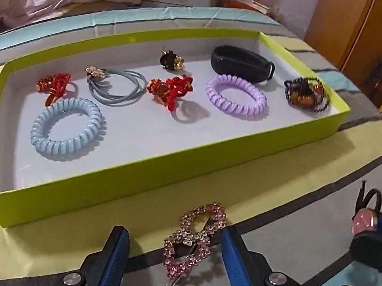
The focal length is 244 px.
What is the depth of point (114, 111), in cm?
17.9
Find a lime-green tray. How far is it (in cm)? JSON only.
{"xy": [139, 187], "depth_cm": 13.5}
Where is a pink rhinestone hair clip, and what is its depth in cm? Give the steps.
Position in the image: (193, 242)
Edges: (170, 235), (202, 260)
Size in pixels = √((202 - 170)² + (260 - 235)²) = 41 px
True size ≈ 2.1 cm
Depth = focal length · true size / size in pixels = 244 · 2.1 / 41 = 12.5 cm
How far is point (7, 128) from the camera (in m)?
0.155
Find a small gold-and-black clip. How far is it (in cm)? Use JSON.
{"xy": [171, 60], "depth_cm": 21.3}
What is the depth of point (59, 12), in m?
0.674
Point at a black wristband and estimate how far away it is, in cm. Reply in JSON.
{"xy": [240, 65], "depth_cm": 21.2}
